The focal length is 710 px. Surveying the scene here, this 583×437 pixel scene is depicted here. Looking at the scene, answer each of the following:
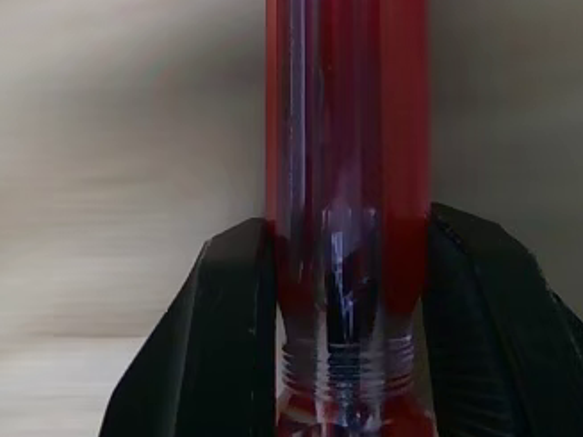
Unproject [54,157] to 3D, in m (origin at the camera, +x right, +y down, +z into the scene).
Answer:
(-0.038, -0.010, 0.112)

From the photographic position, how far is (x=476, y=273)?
77 mm

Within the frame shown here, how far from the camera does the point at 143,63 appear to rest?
0.110m

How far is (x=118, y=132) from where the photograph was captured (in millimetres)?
111

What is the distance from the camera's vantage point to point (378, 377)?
0.301ft

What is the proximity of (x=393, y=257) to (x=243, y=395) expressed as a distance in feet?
0.103

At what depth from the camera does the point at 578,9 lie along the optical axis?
0.329ft

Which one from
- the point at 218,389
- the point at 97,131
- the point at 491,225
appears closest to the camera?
the point at 218,389

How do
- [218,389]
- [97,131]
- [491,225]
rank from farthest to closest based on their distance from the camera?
1. [97,131]
2. [491,225]
3. [218,389]

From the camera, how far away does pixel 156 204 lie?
0.361ft

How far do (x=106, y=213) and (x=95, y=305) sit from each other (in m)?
0.015

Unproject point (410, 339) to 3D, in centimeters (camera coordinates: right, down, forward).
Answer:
(1.5, 1.6, 9.3)

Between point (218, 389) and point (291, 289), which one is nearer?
point (218, 389)

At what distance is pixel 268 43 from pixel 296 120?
1.4cm

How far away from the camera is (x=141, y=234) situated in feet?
0.363

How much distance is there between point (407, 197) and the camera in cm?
8.9

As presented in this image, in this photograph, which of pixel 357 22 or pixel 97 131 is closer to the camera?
pixel 357 22

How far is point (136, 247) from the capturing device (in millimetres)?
111

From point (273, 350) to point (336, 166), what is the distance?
2.5 cm

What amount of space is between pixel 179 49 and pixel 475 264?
0.058m

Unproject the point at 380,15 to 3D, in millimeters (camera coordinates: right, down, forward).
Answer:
(11, -25, 86)

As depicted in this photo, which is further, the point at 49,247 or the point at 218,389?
the point at 49,247

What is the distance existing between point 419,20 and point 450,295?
0.035 m
